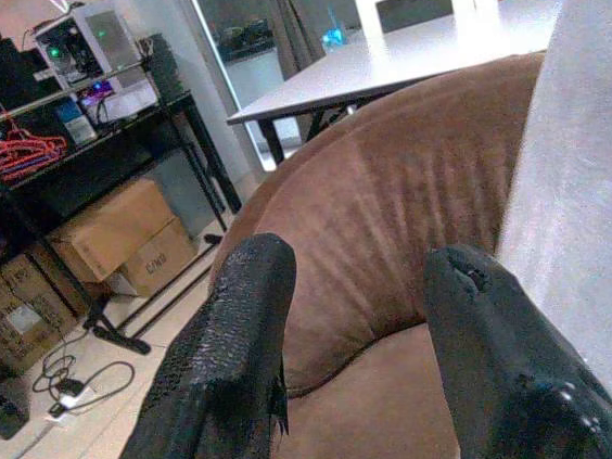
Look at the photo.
**Question:** I'd like the distance from the camera to the spot at (320, 332). [cm] Number only.
**Answer:** 68.7

**Question:** Depth to the spot at (394, 181), please. [cm] Number only.
**Answer:** 68.3

**Question:** How far from the camera would you say the spot at (360, 92) is? [cm] Number only.
**Answer:** 84.4

